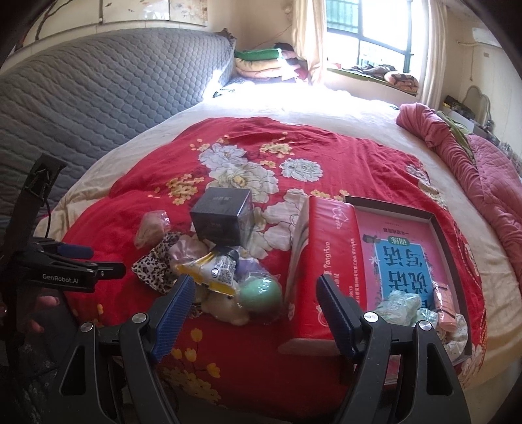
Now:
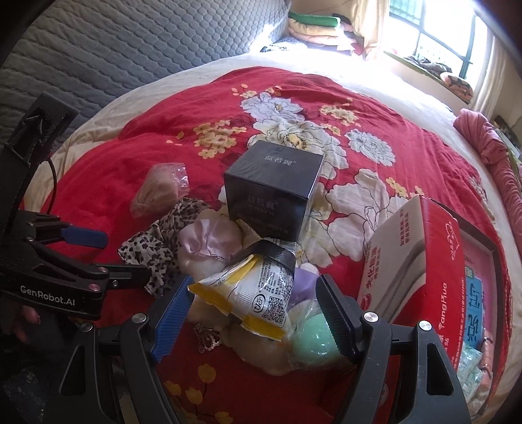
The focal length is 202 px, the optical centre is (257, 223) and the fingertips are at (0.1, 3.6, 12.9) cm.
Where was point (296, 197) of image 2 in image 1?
[232, 217]
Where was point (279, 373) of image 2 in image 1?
[240, 322]
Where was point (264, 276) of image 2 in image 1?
[217, 261]
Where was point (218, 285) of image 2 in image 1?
[192, 266]
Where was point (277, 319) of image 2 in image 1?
[227, 281]
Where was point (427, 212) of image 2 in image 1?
[313, 204]
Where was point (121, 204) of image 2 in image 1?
[125, 243]
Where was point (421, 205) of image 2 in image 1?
[309, 203]
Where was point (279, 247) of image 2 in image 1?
[228, 248]
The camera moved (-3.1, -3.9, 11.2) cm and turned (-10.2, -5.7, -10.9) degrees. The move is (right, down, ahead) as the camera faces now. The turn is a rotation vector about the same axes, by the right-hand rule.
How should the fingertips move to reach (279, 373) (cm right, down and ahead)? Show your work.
Same point in image 1: (240, 322)
Lens distortion: too large to triangulate
Depth: about 11.8 cm
Right of the camera: about 1.6 cm
Down from the camera: about 11.1 cm
From the fingertips = (right, down, depth) - fingertips = (1.6, 11.1, 11.8) - (0.1, 3.6, 12.9) = (1.5, 7.5, -1.1) cm
Between the fingers? no
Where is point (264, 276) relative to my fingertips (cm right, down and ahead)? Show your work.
Same point in image 1: (217, 261)
Lens distortion: small
Corrected for the turn = (217, 261) rotated by (10.2, 5.7, 10.9) degrees = (235, 218)
Disparity in y = 218 - 276 = -58 px
Pixels from centre = 218 - 223 = -5 px
Depth = (focal length * move down - pixels from centre * move ahead) / disparity = (202 * (-3.9) - (-5) * 11.2) / (-58) = (-787.8 - (-56)) / (-58) = -731.8 / (-58) = 12.6 cm
Right of the camera = (x - centre x) * depth / focal length = (264 - 257) * 12.6 / 202 = 0.4 cm
Down from the camera = (y - centre y) * depth / focal length = (276 - 223) * 12.6 / 202 = 3.3 cm
From the fingertips = (right, down, depth) - fingertips = (0.4, 3.3, 12.6) - (0.1, 3.6, 12.9) = (0.3, -0.3, -0.3) cm
Between the fingers? yes
